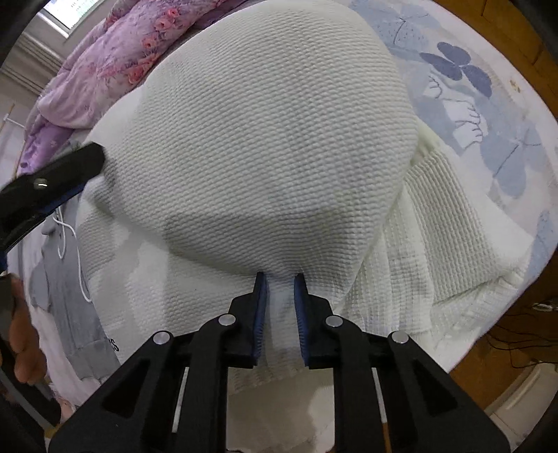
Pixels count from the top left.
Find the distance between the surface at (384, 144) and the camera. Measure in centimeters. 8.5 cm
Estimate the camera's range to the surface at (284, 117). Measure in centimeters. 9.0 cm
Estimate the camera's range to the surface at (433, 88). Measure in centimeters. 20.9 cm
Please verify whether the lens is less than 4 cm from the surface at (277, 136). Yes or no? no
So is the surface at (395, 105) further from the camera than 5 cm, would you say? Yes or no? yes
